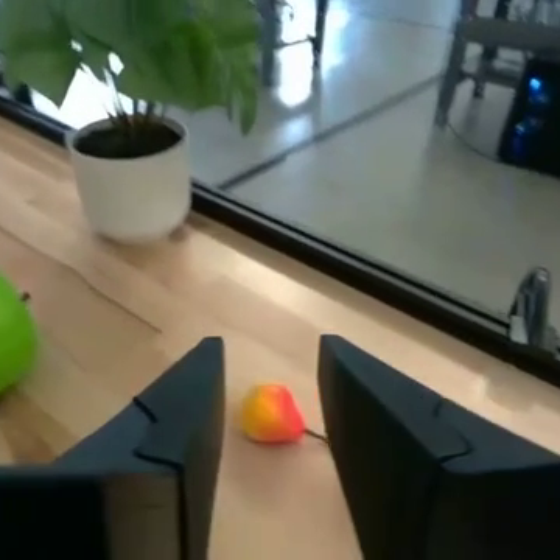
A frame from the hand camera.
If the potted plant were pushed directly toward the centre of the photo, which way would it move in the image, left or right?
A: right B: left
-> A: right
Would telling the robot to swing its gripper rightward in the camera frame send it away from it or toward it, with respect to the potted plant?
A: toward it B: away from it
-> B: away from it
